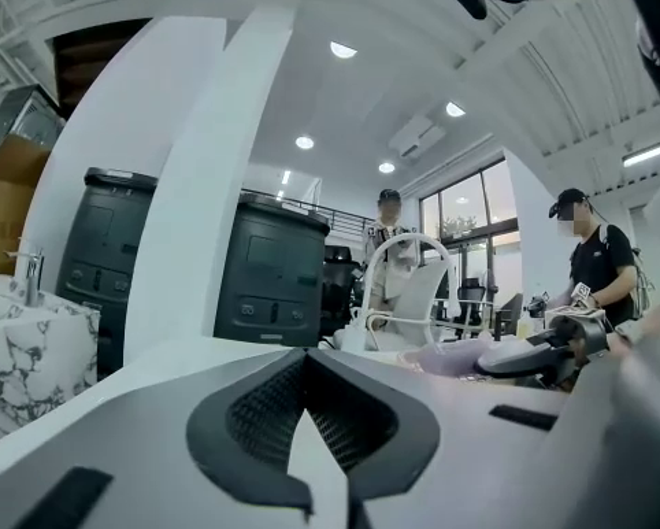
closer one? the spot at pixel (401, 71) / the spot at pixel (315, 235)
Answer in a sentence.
The spot at pixel (315, 235) is nearer.
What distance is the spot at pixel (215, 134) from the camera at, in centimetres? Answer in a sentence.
I'd say 49 cm.
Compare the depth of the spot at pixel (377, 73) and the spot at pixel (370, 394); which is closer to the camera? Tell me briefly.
the spot at pixel (370, 394)
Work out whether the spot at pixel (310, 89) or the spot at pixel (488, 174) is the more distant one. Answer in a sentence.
It's the spot at pixel (488, 174).
